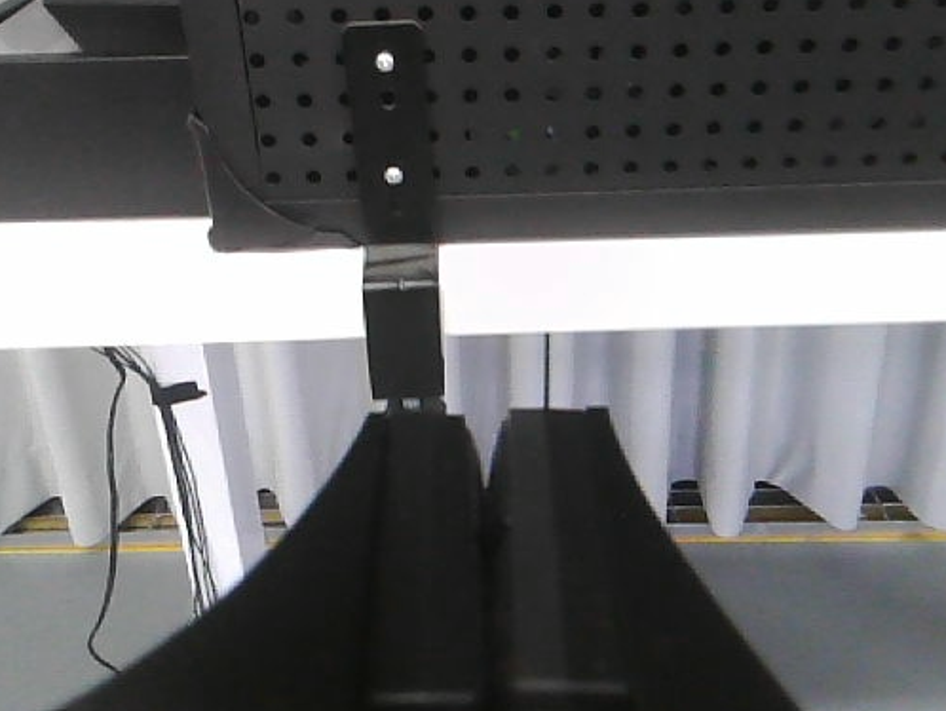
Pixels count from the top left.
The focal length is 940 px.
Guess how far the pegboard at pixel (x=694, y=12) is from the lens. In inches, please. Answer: about 13.7 in
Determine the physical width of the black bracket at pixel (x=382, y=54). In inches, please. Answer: about 1.1 in
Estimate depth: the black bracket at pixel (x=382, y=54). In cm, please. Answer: about 35.2 cm
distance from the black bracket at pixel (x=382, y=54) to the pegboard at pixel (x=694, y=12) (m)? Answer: about 0.117 m
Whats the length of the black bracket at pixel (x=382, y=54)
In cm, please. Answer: about 15.1 cm
